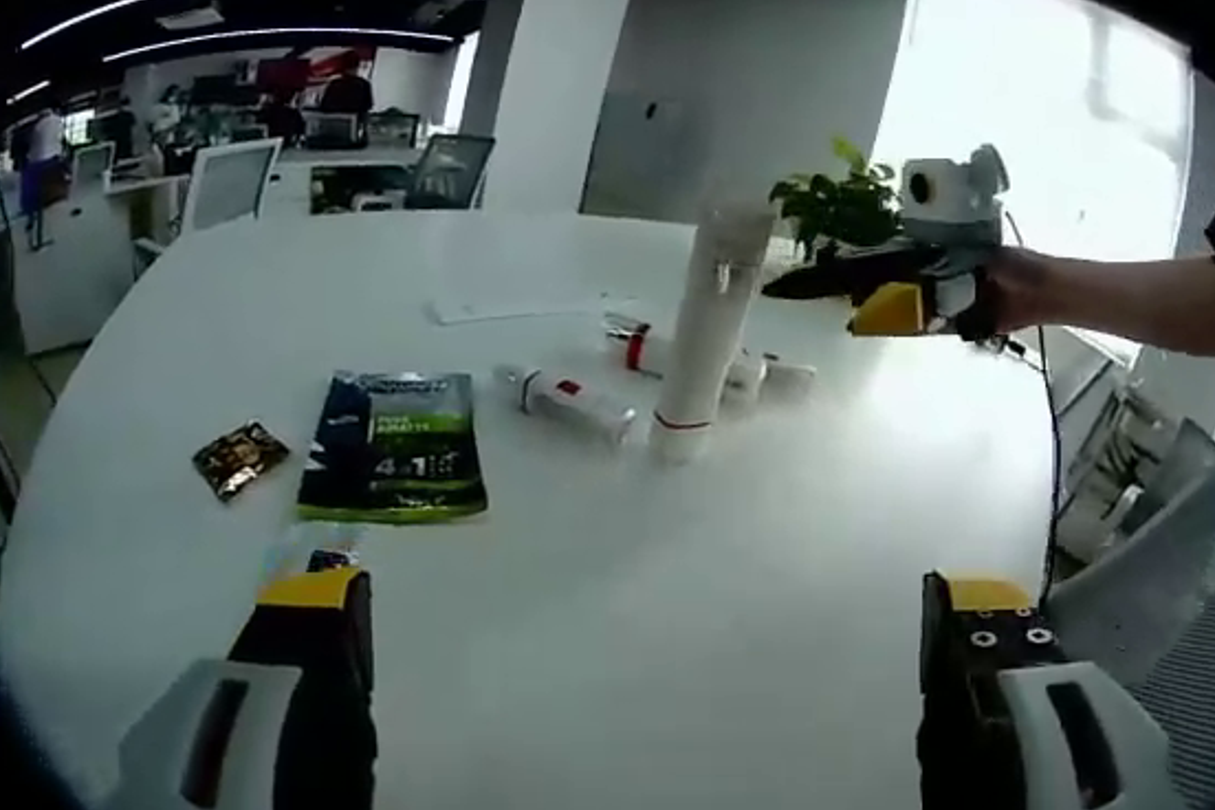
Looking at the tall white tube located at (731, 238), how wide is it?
4.2 cm
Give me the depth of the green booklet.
25.9 cm
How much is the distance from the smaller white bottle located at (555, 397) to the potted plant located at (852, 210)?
87.5 cm
